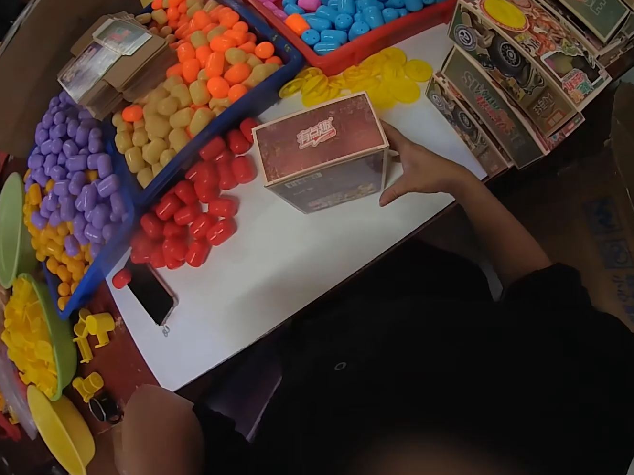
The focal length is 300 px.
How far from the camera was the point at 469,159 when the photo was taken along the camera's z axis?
1.336 feet

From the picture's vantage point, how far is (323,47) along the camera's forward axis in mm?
416

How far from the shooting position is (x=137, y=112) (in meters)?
0.449

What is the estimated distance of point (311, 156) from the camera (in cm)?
27.5

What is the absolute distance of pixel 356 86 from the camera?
0.444m

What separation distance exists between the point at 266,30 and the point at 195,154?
253mm

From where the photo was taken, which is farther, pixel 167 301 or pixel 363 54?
pixel 167 301

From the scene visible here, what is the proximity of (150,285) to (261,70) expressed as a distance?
1.400 ft

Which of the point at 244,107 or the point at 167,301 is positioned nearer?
the point at 244,107

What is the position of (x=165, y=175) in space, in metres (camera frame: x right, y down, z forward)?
(-0.256, -0.105, 0.441)

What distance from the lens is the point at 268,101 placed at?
46.7 centimetres

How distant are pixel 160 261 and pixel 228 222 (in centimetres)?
15.1

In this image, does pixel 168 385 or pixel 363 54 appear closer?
pixel 363 54

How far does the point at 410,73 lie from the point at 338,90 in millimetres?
133

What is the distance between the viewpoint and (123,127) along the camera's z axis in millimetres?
457

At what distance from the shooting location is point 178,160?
1.436 feet

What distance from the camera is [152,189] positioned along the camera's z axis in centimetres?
43.9

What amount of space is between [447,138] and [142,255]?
559 millimetres

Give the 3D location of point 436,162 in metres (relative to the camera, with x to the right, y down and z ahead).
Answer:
(0.148, -0.095, 0.338)

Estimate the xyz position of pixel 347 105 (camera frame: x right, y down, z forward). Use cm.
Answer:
(2.9, -13.3, 27.4)

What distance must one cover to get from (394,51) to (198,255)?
49.7cm
